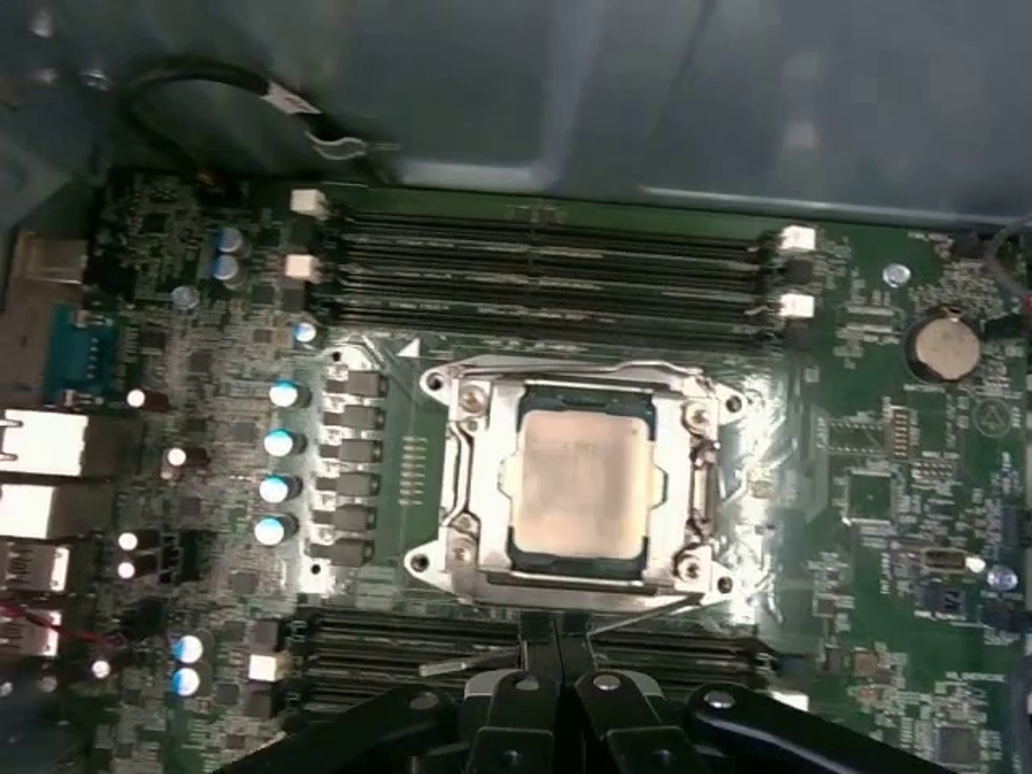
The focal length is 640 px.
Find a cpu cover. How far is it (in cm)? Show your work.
Location: (473, 484)
Edges: (444, 472), (716, 495)
Size in pixels = √((716 − 444)² + (495 − 472)²) = 273 px
Actual size ≈ 8.3 cm
Distance from the camera = focal length × actual size ÷ size in pixels = 640 × 8.3 ÷ 273 = 19.5 cm
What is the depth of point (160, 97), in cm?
16.3
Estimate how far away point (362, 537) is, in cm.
19.6
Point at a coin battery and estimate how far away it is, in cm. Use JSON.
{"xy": [945, 342], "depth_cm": 19.9}
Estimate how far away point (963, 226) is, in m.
0.20
